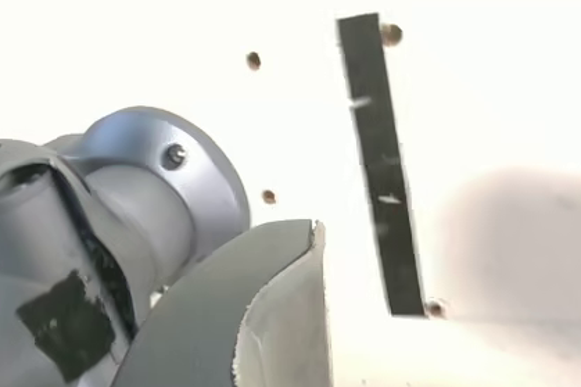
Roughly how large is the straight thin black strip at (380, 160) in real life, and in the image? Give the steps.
Physical span ≈ 15.0 cm
Edges: (356, 15), (407, 316)
Span in the image = √((407 - 356)² + (316 - 15)²) = 305 px
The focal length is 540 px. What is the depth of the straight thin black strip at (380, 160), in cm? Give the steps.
Distance = focal length · physical span / span in the image = 540 · 15.0 / 305 = 26.6 cm
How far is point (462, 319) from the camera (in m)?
0.28
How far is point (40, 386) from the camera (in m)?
0.21
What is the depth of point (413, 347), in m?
0.30
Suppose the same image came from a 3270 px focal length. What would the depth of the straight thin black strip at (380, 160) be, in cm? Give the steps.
Distance = focal length · physical span / span in the image = 3270 · 15.0 / 305 = 160.8 cm
